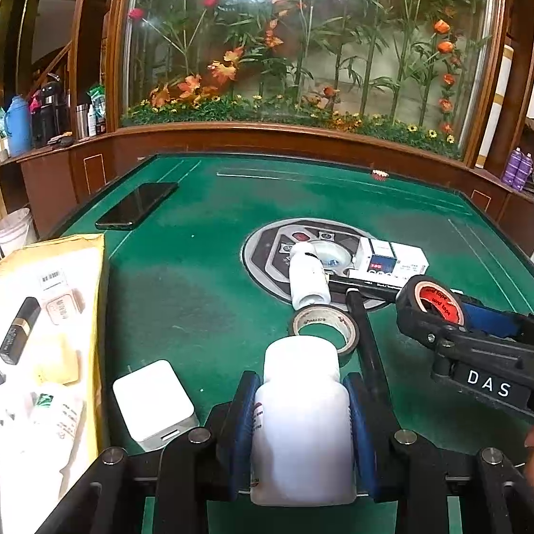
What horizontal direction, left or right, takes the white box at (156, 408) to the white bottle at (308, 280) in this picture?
Right.
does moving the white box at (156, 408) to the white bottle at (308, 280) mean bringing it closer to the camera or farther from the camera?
Farther.
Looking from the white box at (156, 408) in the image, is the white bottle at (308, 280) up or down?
Up.
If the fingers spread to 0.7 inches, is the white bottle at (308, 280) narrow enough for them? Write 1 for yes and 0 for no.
0
